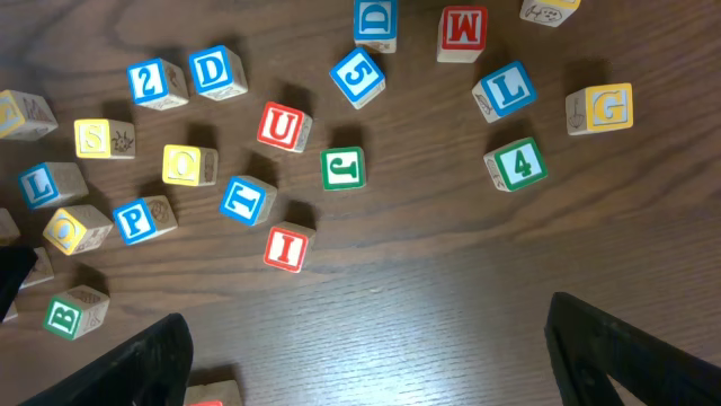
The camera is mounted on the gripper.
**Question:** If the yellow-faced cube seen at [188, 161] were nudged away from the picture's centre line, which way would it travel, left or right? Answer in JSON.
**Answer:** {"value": "left"}

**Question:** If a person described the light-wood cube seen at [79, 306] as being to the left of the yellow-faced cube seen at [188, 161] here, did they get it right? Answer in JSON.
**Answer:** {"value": "yes"}

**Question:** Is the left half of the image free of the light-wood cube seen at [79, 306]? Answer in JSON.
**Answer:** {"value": "no"}

